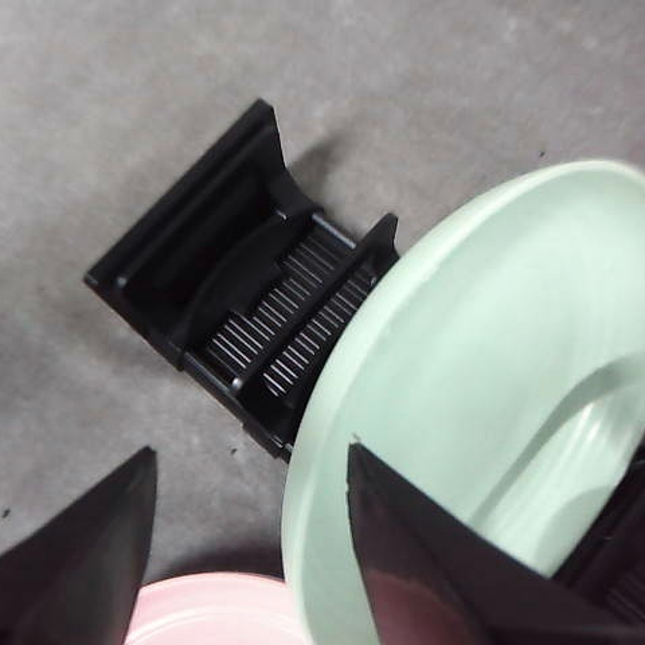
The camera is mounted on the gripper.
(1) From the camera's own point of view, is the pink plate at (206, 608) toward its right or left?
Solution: left
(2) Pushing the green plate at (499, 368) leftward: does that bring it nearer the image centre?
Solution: yes
